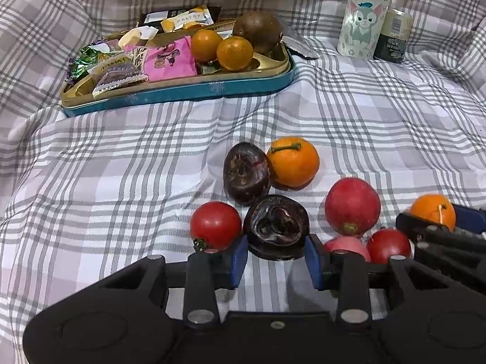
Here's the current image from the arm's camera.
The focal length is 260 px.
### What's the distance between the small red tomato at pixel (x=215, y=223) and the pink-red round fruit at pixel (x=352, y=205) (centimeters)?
8.9 cm

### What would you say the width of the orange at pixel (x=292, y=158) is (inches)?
1.5 in

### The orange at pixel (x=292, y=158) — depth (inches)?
7.6 in

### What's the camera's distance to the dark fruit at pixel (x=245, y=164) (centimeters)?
18.8 cm

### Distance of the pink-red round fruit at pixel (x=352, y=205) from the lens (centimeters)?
16.7 cm

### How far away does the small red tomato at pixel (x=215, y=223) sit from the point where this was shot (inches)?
6.2 in

